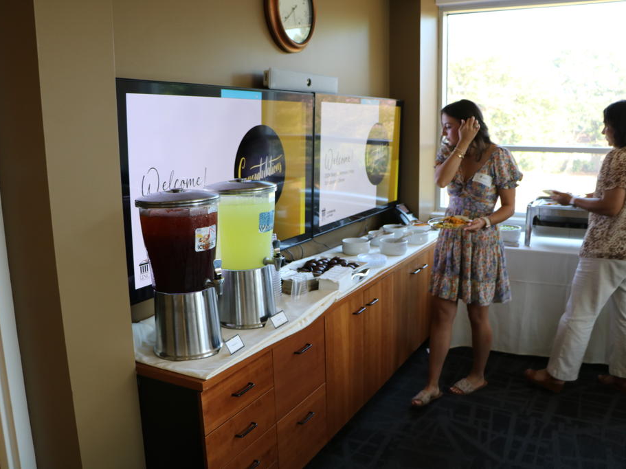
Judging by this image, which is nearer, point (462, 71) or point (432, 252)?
point (432, 252)

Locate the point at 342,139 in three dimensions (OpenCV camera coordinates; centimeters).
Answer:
(16, -51, 298)

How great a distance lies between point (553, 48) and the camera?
3.77 m

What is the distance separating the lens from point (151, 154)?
177 centimetres

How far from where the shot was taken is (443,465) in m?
2.25

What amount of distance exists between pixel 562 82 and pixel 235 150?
8.77 feet

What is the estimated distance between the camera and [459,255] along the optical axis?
262 cm

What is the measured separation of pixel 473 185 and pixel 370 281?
0.66 meters

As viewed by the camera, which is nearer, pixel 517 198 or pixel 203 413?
pixel 203 413

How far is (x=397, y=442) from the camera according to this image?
7.90 ft

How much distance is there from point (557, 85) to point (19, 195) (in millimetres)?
3531

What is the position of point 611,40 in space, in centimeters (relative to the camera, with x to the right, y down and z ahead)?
(196, -128, 362)

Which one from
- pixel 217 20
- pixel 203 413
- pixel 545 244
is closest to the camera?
pixel 203 413

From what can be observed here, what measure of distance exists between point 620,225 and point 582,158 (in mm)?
1358

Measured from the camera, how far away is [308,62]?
2.81 metres

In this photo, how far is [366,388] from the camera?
2.59m

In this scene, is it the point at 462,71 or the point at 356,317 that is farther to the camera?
the point at 462,71

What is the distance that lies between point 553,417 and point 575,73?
7.67 feet

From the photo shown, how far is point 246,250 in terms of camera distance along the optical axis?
1.80 meters

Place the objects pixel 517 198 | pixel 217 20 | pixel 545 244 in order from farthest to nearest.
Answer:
pixel 517 198, pixel 545 244, pixel 217 20

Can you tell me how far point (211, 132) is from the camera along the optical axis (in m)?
2.01

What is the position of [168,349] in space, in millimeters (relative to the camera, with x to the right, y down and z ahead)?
(-422, 334, 1628)

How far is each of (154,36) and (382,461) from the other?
1838 mm
